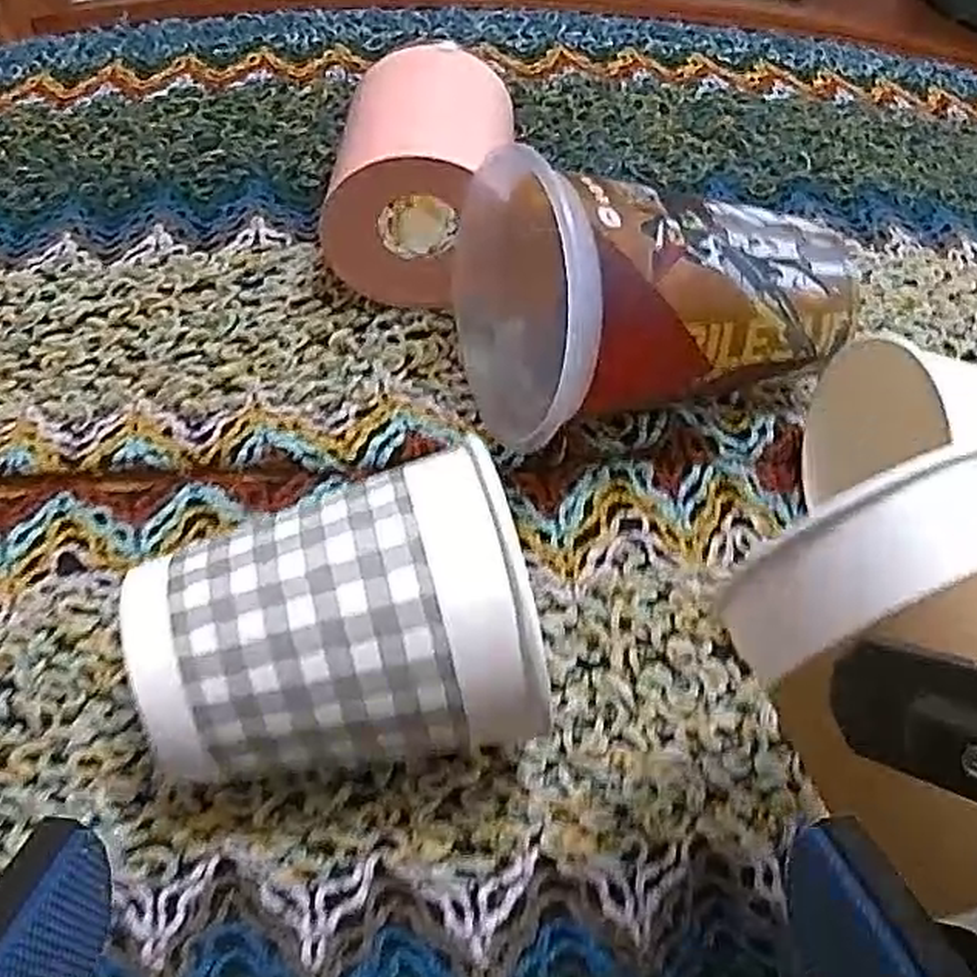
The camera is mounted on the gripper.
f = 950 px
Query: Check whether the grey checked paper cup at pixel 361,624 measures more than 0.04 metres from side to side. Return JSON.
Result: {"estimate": true}
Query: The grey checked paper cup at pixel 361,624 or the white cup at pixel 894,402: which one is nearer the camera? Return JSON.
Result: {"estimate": "grey checked paper cup"}
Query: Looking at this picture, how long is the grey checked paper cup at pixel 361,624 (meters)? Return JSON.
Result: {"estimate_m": 0.08}
